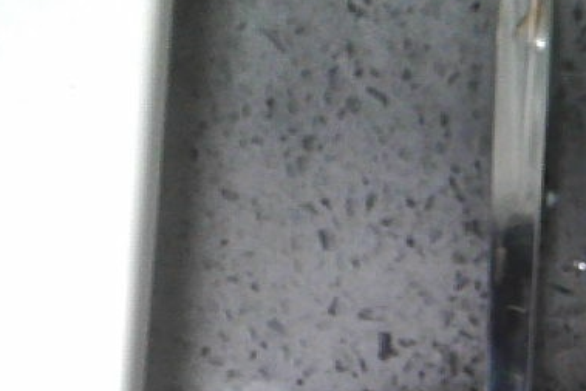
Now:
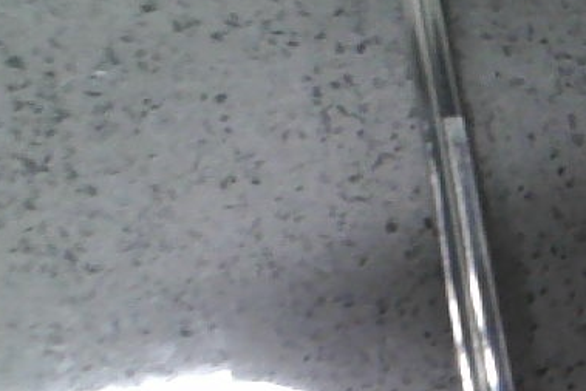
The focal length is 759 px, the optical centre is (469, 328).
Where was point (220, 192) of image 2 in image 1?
out of view
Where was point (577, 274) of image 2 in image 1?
out of view
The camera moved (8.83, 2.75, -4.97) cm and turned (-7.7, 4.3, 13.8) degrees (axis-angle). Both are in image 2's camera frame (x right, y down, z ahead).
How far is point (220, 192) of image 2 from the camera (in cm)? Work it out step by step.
Match in image 1: out of view, so can't triangulate
Depth by eye ≈ 18.0 cm
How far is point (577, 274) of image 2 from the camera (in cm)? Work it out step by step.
Match in image 1: out of view, so can't triangulate
Depth by eye ≈ 19.1 cm
